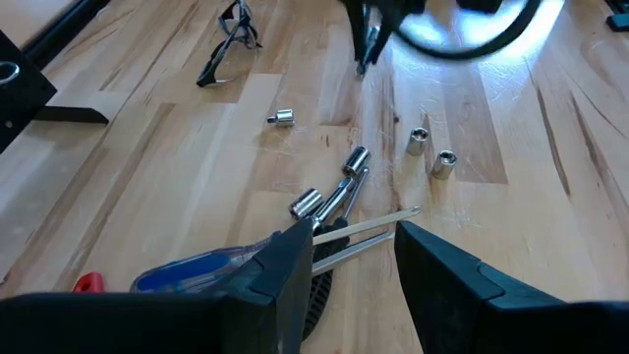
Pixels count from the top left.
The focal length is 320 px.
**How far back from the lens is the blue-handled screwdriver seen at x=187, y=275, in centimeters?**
Approx. 20.4 cm

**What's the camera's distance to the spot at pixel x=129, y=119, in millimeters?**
Approx. 340 mm

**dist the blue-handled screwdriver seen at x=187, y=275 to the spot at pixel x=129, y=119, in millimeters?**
Approx. 221 mm

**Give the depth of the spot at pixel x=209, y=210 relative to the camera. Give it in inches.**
Approx. 10.6 in

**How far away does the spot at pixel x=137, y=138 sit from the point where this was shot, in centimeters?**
Approx. 32.3 cm

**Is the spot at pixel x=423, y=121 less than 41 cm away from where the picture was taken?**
Yep

